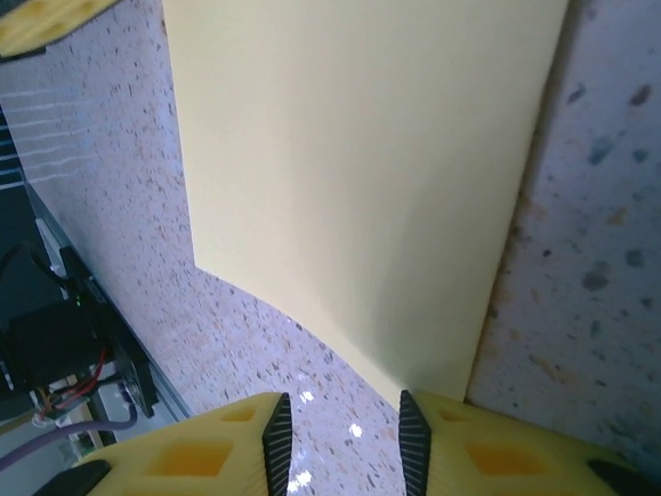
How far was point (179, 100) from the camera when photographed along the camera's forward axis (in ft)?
0.439

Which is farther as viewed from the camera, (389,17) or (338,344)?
(338,344)

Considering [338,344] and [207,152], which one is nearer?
[338,344]

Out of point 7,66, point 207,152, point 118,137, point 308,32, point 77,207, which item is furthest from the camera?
point 7,66

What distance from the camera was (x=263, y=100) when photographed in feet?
0.333

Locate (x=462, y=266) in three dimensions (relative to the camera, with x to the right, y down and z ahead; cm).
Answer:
(2.2, 0.3, 7.3)

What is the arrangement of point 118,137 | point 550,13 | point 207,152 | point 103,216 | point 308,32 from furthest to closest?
point 103,216
point 118,137
point 207,152
point 308,32
point 550,13

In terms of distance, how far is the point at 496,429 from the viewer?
0.071 meters

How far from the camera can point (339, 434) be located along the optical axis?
128 millimetres

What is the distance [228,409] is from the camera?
8.0 cm

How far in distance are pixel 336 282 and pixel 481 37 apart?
6.0cm

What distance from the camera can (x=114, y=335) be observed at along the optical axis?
34.4 centimetres

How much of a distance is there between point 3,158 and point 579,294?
65.9cm

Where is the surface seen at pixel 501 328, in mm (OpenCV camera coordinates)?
(28, 13, 71)

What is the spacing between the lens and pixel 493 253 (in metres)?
0.067

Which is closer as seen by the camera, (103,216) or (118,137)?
(118,137)

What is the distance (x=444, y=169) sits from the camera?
6.9cm

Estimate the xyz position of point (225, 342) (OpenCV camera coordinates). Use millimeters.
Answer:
(-42, 38, 179)

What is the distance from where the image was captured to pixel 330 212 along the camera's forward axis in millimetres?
95

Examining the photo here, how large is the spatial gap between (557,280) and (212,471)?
0.195 feet

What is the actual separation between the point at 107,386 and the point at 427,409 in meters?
0.447

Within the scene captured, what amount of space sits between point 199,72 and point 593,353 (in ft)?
0.363
